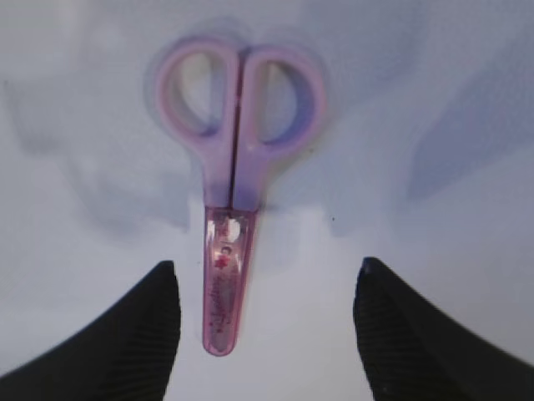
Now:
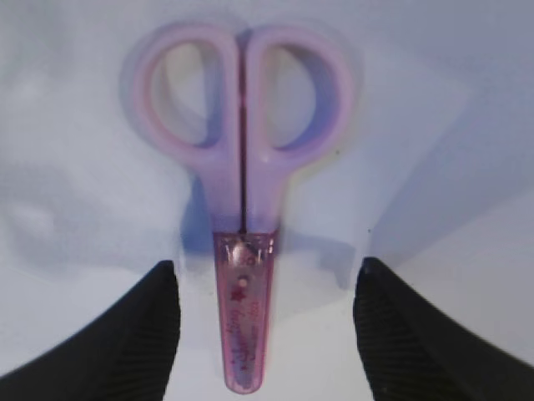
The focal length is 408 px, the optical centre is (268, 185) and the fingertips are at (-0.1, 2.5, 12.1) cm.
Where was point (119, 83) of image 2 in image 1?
[143, 81]
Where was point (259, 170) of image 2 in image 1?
[246, 157]
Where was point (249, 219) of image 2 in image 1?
[235, 198]
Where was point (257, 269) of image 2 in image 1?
[238, 241]
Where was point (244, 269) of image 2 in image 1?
[227, 241]
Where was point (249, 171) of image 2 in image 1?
[239, 158]
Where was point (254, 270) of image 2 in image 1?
[236, 242]
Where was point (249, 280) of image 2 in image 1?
[230, 250]
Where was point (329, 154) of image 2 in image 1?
[304, 151]
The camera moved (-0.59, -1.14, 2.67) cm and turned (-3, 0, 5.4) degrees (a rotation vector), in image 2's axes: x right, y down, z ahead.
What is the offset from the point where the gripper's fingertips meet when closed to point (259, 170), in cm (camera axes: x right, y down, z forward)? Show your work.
Same point in image 1: (246, 157)
Lens distortion: small
With the camera's turn undone = (246, 157) rotated by (3, 0, -5.4) degrees = (242, 138)
Parallax in y = 138 - 170 = -32 px
Pixels from centre = 138 - 185 = -47 px
Depth = (focal length * move down - pixels from centre * move ahead) / parallax = (408 * (-1.14) - (-47) * 2.67) / (-32) = (-465.12 - (-125.49)) / (-32) = -339.63 / (-32) = 10.6 cm
Right of the camera = (x - centre x) * depth / focal length = (259 - 268) * 10.6 / 408 = -0.2 cm
Down from the camera = (y - centre y) * depth / focal length = (170 - 185) * 10.6 / 408 = -0.4 cm
From the fingertips = (right, down, depth) - fingertips = (-0.2, -0.4, 10.6) - (-0.1, 2.5, 12.1) = (-0.1, -2.9, -1.5) cm
Between the fingers? no
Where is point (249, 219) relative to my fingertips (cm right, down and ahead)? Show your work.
Same point in image 1: (235, 198)
Lens distortion: small
With the camera's turn undone = (235, 198) rotated by (3, 0, -5.4) degrees = (235, 180)
Parallax in y = 180 - 219 = -39 px
Pixels from centre = 180 - 185 = -5 px
Depth = (focal length * move down - pixels from centre * move ahead) / parallax = (408 * (-1.14) - (-5) * 2.67) / (-39) = (-465.12 - (-13.35)) / (-39) = -451.77 / (-39) = 11.6 cm
Right of the camera = (x - centre x) * depth / focal length = (249 - 268) * 11.6 / 408 = -0.5 cm
Down from the camera = (y - centre y) * depth / focal length = (219 - 185) * 11.6 / 408 = 1.0 cm
From the fingertips = (right, down, depth) - fingertips = (-0.5, 1.0, 11.6) - (-0.1, 2.5, 12.1) = (-0.4, -1.5, -0.5) cm
Between the fingers? maybe
